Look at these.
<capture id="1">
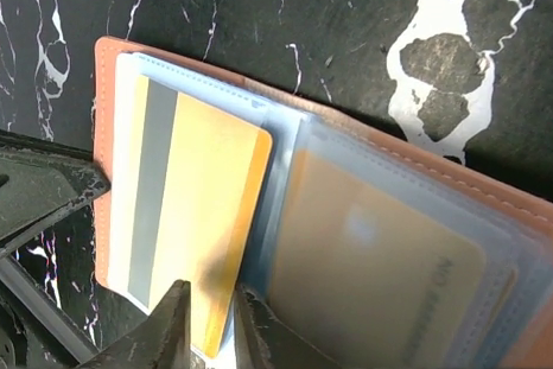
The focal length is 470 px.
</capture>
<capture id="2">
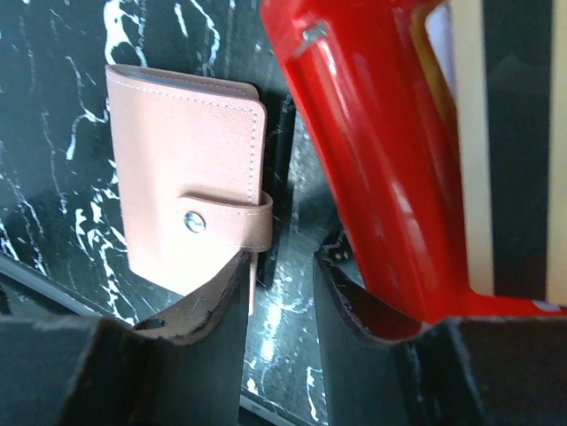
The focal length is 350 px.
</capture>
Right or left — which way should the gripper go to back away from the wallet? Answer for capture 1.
Left
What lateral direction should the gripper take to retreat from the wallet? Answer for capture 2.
Right
